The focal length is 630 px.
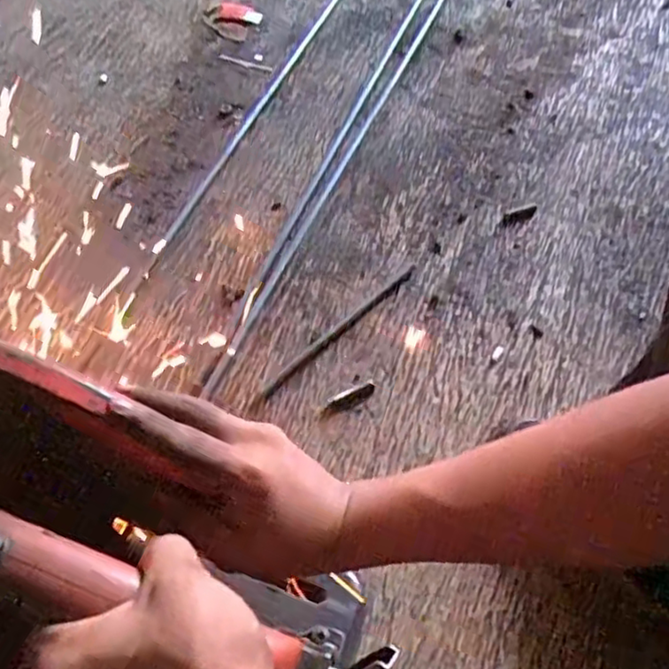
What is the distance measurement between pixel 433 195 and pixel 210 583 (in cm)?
78.5

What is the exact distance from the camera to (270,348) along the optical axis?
0.81 meters

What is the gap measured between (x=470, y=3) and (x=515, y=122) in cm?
35.8

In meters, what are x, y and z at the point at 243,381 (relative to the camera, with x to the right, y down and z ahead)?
(-0.112, 0.059, 0.783)

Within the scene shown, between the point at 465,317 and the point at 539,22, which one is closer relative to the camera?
the point at 465,317

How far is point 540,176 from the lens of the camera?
95.2 cm

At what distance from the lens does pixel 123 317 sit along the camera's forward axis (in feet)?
2.72

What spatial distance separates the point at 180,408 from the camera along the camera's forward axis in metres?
0.35

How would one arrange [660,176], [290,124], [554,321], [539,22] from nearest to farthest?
[554,321], [660,176], [290,124], [539,22]

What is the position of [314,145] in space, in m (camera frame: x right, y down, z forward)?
(-0.033, -0.311, 1.040)

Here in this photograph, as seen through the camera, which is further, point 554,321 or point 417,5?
point 417,5

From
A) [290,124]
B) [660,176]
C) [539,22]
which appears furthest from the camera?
[539,22]

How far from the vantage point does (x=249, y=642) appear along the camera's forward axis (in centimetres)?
24.9

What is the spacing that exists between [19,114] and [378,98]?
62.7cm

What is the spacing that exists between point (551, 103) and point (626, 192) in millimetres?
210

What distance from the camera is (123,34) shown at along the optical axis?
1.25 metres

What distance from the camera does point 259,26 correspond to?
1223 millimetres

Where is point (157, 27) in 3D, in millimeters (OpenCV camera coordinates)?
(-349, -603, 1243)

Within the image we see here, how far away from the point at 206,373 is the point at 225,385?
2.7 cm

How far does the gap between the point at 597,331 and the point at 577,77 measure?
523 mm

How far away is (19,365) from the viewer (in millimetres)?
321

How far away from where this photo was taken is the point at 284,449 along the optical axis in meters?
0.36

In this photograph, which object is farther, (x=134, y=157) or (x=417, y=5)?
(x=417, y=5)
